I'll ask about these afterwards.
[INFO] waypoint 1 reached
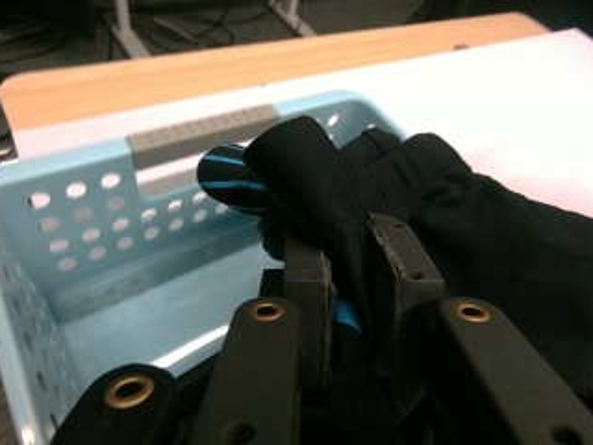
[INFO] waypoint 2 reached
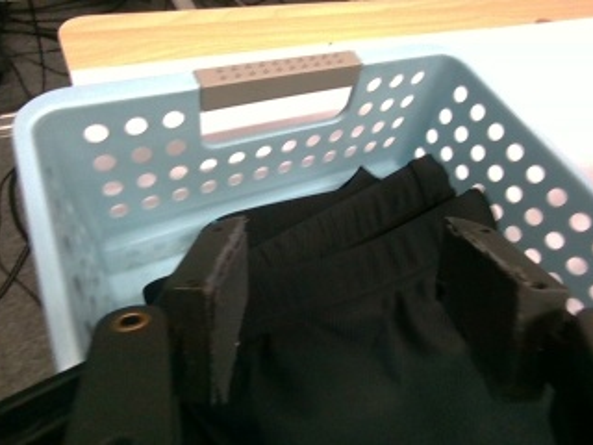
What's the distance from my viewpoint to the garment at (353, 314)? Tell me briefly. About 18.9 cm from the camera.
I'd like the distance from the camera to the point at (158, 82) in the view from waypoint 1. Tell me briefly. Maybe 38.7 cm.
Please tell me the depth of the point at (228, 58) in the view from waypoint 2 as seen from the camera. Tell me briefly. 31.4 cm or so.
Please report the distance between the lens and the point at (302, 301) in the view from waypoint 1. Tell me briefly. About 8.1 cm from the camera.
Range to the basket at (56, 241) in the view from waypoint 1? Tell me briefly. Close to 19.7 cm.
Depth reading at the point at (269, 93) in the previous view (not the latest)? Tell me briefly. The point at (269, 93) in the previous view (not the latest) sits about 37.5 cm away.
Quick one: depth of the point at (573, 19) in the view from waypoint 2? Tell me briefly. I'd estimate 47.9 cm.
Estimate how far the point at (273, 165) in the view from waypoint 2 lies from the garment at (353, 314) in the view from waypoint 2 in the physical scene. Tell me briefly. About 9.2 cm, straight-line.
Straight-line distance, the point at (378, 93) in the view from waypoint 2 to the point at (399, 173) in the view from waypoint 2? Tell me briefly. Estimated: 4.5 cm.
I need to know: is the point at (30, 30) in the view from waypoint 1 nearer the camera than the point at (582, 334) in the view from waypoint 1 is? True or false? False.
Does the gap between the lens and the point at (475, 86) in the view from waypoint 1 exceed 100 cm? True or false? False.
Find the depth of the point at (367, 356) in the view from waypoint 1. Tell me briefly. 8.3 cm, roughly.
